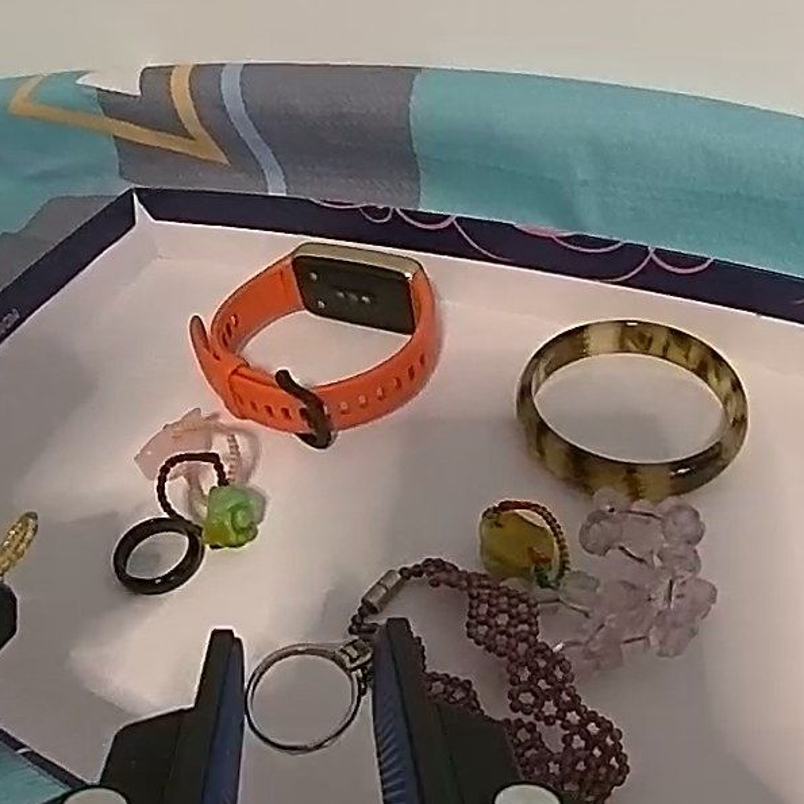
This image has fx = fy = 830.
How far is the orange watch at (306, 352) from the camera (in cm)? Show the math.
Actual size ~ 6.8 cm
Edge pixels: (221, 403), (428, 280)
Apparent size = sqrt((428 - 221)**2 + (403 - 280)**2) = 241 px
Distance = focal length * actual size / apparent size = 830 * 6.8 / 241 = 23.4 cm
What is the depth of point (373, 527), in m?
0.199
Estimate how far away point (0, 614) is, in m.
0.129
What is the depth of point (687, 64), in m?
0.248
